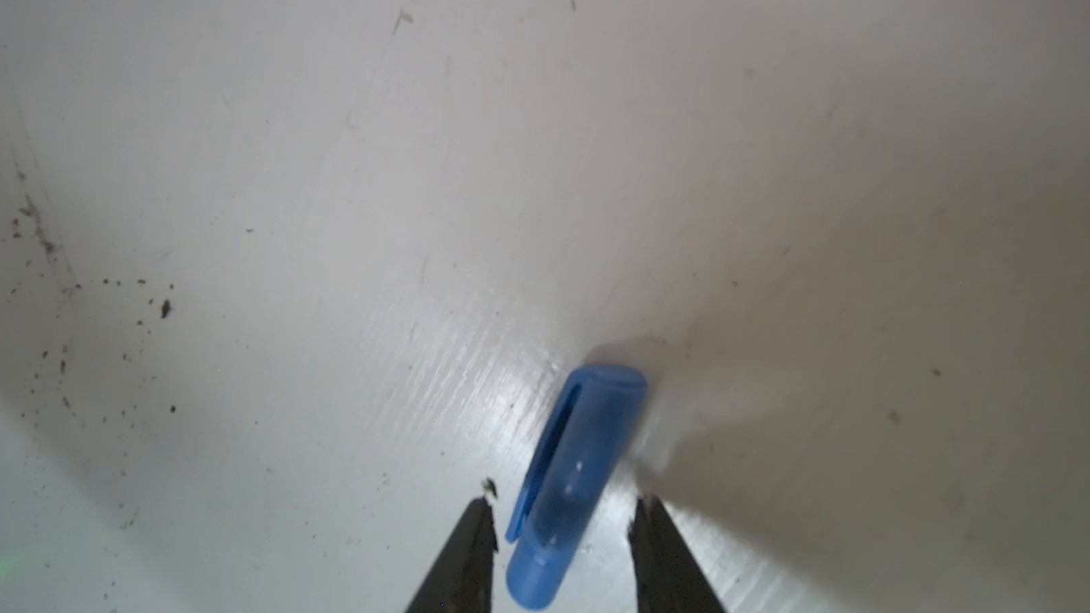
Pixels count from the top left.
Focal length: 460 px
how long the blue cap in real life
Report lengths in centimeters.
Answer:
5.7
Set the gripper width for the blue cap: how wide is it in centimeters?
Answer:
1.9
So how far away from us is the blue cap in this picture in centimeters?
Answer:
9.5
